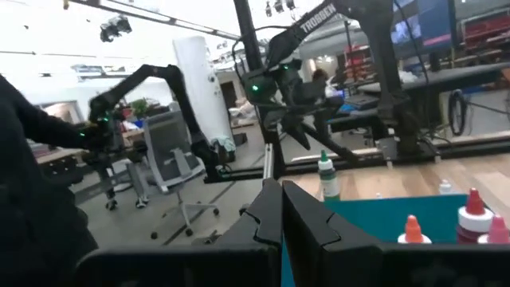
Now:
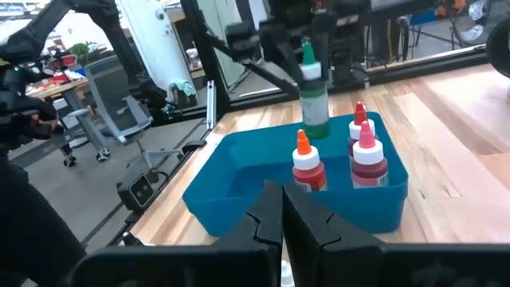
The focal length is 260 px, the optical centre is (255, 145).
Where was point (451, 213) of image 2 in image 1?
out of view
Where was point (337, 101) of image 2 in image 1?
[405, 173]
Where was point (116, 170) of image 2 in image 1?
[152, 218]
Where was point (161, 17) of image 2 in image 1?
[212, 80]
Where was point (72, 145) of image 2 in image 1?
[115, 189]
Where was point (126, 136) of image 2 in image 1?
[168, 186]
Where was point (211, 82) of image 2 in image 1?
[269, 145]
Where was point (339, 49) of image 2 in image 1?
[405, 121]
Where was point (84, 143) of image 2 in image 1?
[127, 189]
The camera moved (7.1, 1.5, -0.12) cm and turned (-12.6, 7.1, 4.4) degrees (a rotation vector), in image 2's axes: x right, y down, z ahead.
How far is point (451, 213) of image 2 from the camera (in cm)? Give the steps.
Same point in image 1: out of view, so can't triangulate
Depth ≈ 27.6 cm
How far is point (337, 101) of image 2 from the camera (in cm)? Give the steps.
Same point in image 1: (405, 173)
Lens distortion: small
With the camera's turn undone = (405, 173) rotated by (12.6, -7.1, -4.4) degrees = (365, 106)
Shift in x = 365 − 337 = 28 px
Pixels from centre = 365 − 255 = 110 px
Depth = (focal length × move right − pixels from centre × move ahead) ÷ shift = (260 × 7.1 − 110 × (-0.12)) ÷ 28 = (1846 − (-13.2)) ÷ 28 = 1859.2 ÷ 28 = 66.4 cm
